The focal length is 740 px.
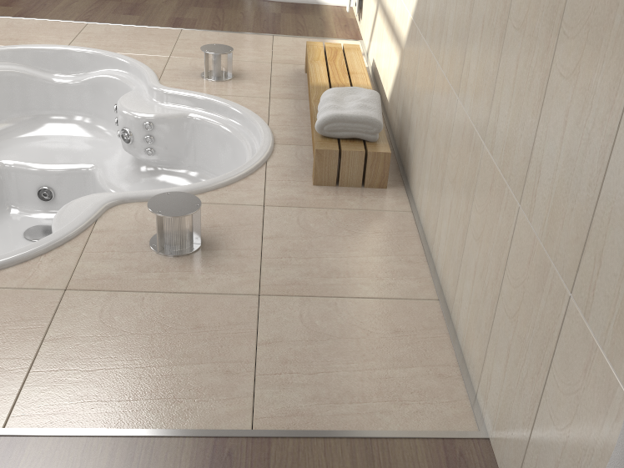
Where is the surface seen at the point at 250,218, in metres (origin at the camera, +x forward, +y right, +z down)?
(2.35, -0.19, -0.05)

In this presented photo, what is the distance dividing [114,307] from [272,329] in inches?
15.9

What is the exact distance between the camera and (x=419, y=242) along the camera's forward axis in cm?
228

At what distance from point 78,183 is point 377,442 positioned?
2.39 m

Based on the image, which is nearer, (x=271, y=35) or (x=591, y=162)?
(x=591, y=162)

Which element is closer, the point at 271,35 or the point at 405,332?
the point at 405,332

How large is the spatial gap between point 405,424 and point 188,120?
1.97 meters

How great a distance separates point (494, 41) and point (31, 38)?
2838 millimetres

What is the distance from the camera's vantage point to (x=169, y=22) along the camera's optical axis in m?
4.21

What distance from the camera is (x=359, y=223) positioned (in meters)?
2.36

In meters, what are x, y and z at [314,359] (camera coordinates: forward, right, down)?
(1.78, 0.01, 0.30)

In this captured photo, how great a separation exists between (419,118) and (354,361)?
102 centimetres

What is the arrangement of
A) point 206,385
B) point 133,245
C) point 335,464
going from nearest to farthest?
point 335,464, point 206,385, point 133,245

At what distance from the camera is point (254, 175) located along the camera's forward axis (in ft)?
8.55

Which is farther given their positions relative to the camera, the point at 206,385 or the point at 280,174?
the point at 280,174

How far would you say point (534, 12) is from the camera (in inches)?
54.8

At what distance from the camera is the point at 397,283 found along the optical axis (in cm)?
208

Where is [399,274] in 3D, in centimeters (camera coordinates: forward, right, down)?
(212, 25, 12)

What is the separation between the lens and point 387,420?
161 cm

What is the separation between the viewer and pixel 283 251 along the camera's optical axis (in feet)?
7.17

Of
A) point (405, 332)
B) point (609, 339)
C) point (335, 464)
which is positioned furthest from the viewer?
point (405, 332)

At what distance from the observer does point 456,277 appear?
6.25 ft

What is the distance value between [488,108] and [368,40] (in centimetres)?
239
